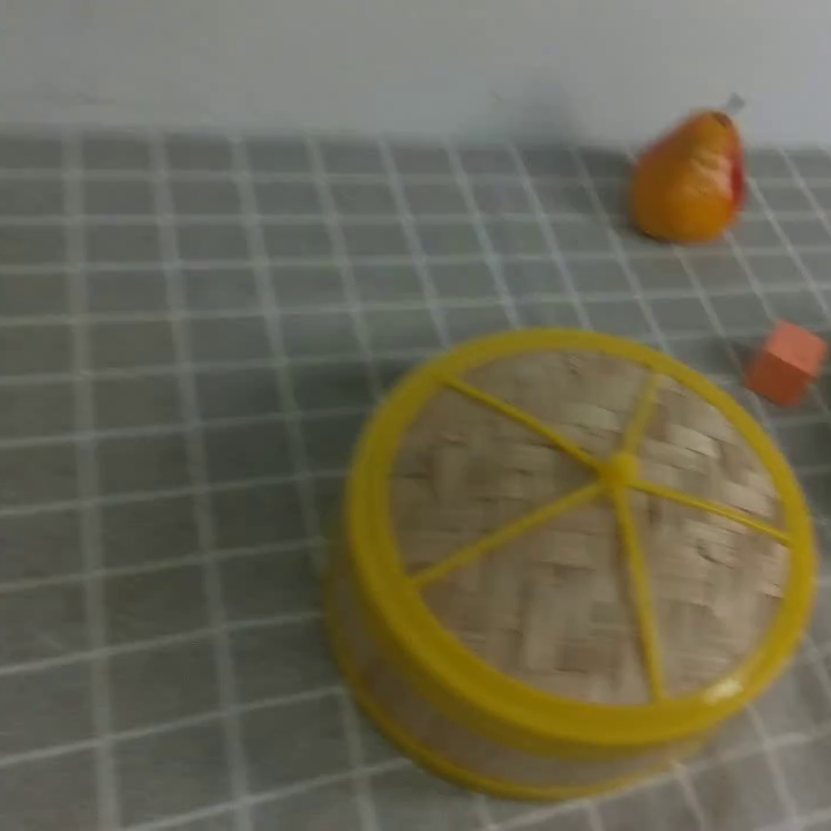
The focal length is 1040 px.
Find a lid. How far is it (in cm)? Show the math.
Pixel: (594, 521)
Edges: (349, 515), (808, 533)
Size in the image = sqrt((808 - 349)^2 + (533 - 515)^2) = 459 px
Real size: about 20.5 cm
Depth = focal length * real size / size in the image = 1040 * 20.5 / 459 = 46.4 cm
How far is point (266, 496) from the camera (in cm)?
50.4
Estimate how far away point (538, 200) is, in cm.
70.3
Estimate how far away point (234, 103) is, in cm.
63.4
